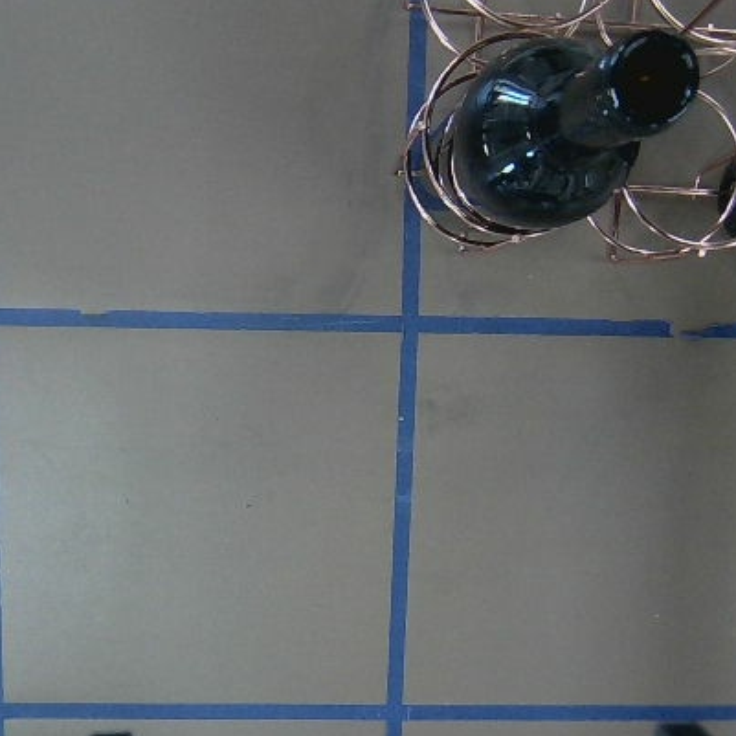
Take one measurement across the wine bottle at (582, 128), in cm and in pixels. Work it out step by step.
Physical span ≈ 6.6 cm
Endpoints: (505, 51), (627, 173)
Apparent span = √((627 - 505)² + (173 - 51)²) = 173 px
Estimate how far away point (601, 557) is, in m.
0.517
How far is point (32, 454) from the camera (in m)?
0.497
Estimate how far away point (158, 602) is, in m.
0.512
